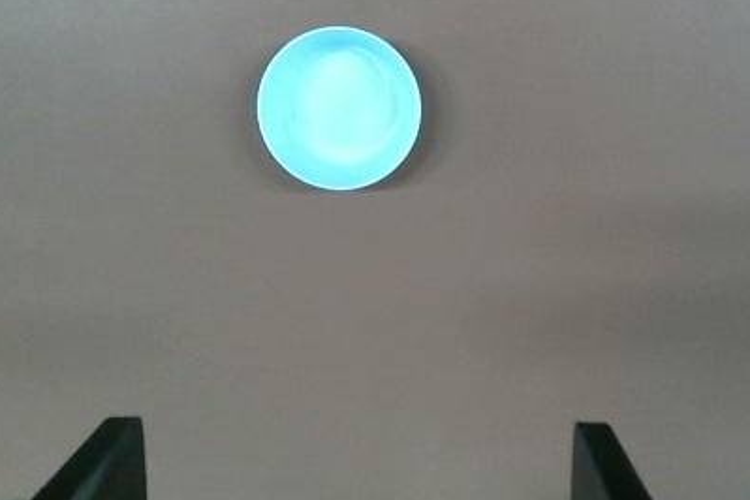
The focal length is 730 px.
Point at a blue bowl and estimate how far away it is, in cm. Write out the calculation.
Pixel: (341, 102)
Edges: (258, 108), (420, 108)
Size in pixels = 420 - 258 = 162 px
Physical size: about 12.2 cm
Distance from the camera = focal length * physical size / size in pixels = 730 * 12.2 / 162 = 55.0 cm
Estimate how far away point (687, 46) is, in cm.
56.3
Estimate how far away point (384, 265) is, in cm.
59.0
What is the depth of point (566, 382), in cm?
60.4
